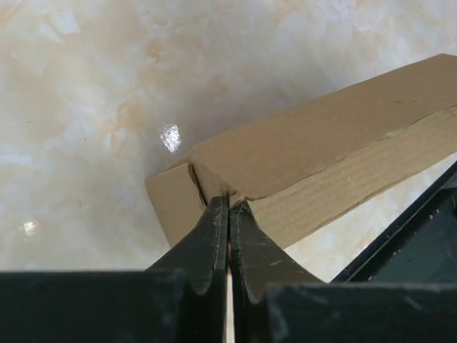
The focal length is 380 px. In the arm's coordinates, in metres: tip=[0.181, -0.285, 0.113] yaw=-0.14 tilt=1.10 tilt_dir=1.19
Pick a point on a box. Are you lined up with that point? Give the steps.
Box: at (311, 161)
Spot straight below the gripper: (193, 211)
Error right in the image ≈ 0.023 m
Error up in the image ≈ 0.016 m
Image right, in the arm's axes = (cos(yaw), sin(yaw)) = (cos(-0.14), sin(-0.14)) = (0.990, -0.140)
Image up, in the arm's axes = (-sin(yaw), cos(yaw)) = (0.140, 0.990)
Move = error right × image right + error up × image up = 0.023 × (0.990, -0.140) + 0.016 × (0.140, 0.990) = (0.025, 0.013) m
Goal = tip + move = (0.181, -0.285) + (0.025, 0.013) = (0.206, -0.272) m
Length of the move = √(0.025² + 0.013²) = 0.028 m
Lined up (within 0.02 m)? 0.028 ≥ 0.02, so no
